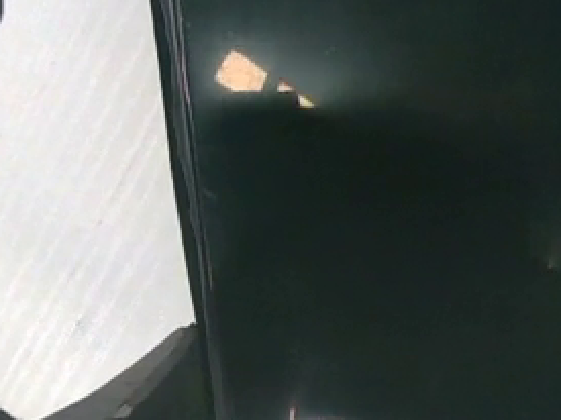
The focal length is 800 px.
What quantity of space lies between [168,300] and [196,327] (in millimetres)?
86

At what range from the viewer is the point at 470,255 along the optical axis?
131mm

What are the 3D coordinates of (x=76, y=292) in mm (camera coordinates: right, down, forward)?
(-56, 24, 237)

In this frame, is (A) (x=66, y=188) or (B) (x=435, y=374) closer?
(B) (x=435, y=374)

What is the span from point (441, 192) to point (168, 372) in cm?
5.1

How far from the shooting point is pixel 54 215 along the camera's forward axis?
232 mm

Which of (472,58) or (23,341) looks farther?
(23,341)

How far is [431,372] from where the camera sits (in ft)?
0.448

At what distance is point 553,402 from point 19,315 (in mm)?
166

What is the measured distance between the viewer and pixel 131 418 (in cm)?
10.4

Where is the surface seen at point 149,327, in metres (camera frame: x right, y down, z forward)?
(-0.036, 0.033, 0.232)

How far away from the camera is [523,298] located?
131mm

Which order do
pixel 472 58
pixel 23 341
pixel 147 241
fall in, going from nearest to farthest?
pixel 472 58 < pixel 147 241 < pixel 23 341

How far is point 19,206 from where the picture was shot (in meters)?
0.234

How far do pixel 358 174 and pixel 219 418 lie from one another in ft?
0.168

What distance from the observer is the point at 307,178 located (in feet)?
0.436

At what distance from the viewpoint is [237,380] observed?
0.143m

